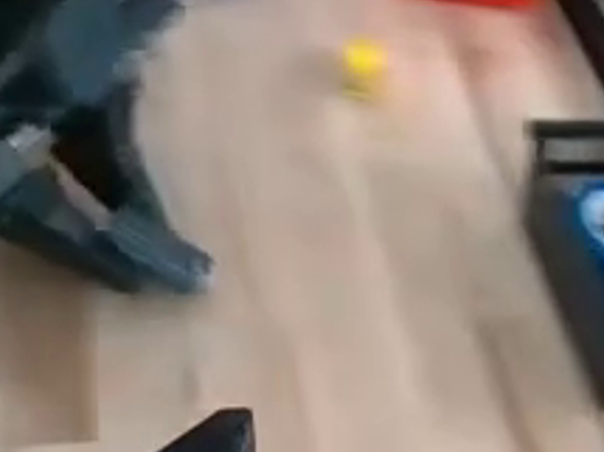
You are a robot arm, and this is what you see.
Depth estimate for the point at (49, 444), please.
A. 36.3 centimetres
B. 21.2 centimetres
C. 12.4 centimetres
-> A
Depth estimate for the point at (265, 65), please.
A. 53.9 centimetres
B. 92.5 centimetres
-> A
Depth estimate for the point at (417, 298), please.
A. 44.4 centimetres
B. 125.1 centimetres
C. 74.5 centimetres
-> A
Depth estimate for the point at (209, 200), please.
A. 46.3 centimetres
B. 96.7 centimetres
-> A
Depth estimate for the point at (518, 192), please.
A. 23.8 centimetres
B. 34.7 centimetres
C. 50.6 centimetres
D. 16.4 centimetres
-> C
